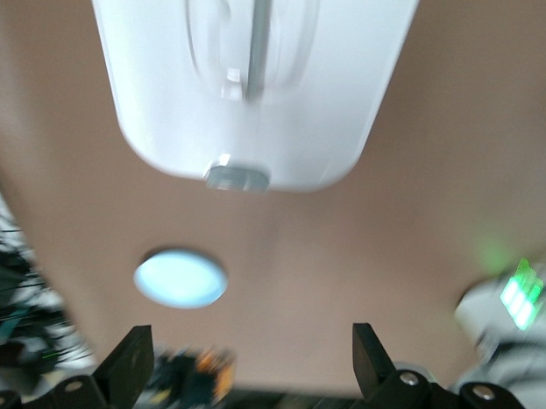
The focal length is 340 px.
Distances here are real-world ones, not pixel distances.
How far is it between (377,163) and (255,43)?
0.317 metres

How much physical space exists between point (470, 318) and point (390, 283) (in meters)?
0.186

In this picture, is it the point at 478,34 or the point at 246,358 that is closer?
the point at 478,34

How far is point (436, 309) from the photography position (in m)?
0.783

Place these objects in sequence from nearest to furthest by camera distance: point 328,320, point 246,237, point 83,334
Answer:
1. point 246,237
2. point 328,320
3. point 83,334

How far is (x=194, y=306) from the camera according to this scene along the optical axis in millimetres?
768

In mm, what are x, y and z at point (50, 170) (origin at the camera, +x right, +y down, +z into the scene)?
(-367, -56, 556)

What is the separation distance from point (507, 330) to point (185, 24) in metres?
0.733

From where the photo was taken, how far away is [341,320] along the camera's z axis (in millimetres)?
835

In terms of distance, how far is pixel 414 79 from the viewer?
16.96 inches

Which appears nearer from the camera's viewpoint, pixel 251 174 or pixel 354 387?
pixel 251 174

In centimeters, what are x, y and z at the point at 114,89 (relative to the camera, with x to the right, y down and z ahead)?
(-13.8, -10.0, 29.5)

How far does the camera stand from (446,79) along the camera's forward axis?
0.429 metres

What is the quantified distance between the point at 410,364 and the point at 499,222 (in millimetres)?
596

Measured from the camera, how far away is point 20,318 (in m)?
0.835

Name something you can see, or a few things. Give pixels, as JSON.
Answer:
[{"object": "switch", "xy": [203, 372]}]

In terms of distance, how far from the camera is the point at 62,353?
3.204 ft

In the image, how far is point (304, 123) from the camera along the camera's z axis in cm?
30.7
